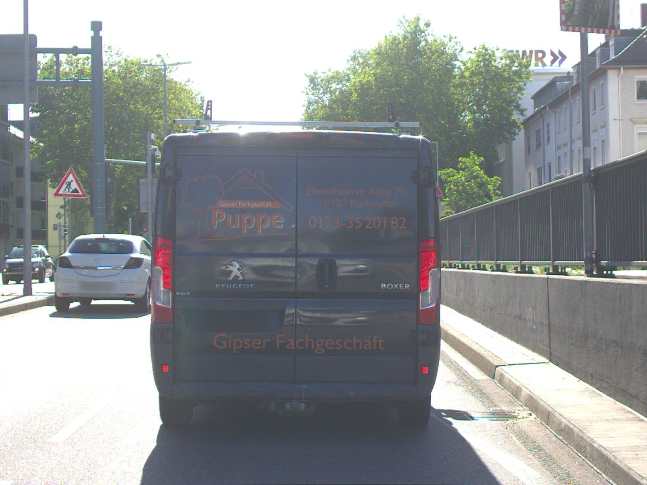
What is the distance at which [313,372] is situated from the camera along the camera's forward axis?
9.37 m

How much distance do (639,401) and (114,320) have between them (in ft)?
45.7

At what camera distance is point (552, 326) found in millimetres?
13957

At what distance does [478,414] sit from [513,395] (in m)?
1.24

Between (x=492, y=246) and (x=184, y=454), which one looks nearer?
(x=184, y=454)

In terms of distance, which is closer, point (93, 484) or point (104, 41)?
point (93, 484)

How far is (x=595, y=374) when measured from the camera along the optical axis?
1174 centimetres

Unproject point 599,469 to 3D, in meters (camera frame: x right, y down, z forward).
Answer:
(1.74, 1.42, 8.71)

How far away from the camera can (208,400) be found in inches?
364

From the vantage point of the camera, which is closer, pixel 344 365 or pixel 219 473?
pixel 219 473

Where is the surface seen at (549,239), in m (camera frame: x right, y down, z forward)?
(2.68, -0.04, 16.43)

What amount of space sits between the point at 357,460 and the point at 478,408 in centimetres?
277

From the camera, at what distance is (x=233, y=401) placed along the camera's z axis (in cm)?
919

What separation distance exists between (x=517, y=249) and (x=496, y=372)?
524 centimetres

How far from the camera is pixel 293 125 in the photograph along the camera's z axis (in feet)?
31.6

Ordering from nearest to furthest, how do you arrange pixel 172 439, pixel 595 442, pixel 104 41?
pixel 595 442 < pixel 172 439 < pixel 104 41

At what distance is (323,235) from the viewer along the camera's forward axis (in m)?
9.33

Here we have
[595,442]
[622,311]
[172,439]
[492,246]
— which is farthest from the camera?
[492,246]

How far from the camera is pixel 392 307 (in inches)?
369

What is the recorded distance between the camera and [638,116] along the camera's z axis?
260 feet

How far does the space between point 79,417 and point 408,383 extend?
3.00 m

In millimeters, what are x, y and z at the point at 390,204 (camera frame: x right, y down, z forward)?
(448, -253, 9355)

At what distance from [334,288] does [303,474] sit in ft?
4.52
